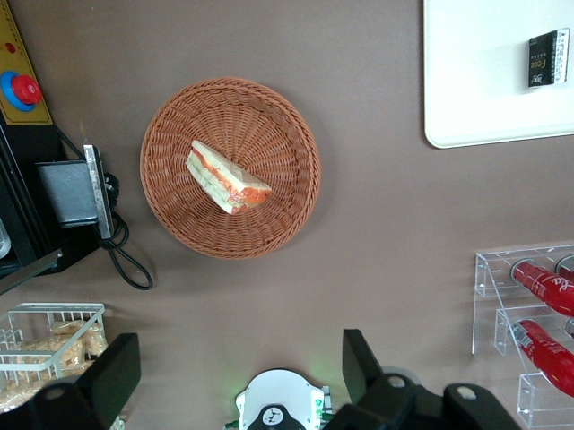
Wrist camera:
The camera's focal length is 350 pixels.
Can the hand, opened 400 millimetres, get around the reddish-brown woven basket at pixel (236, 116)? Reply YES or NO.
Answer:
YES.
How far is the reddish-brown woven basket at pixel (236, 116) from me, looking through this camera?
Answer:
In camera coordinates, the reddish-brown woven basket at pixel (236, 116) has a depth of 57.8 centimetres.
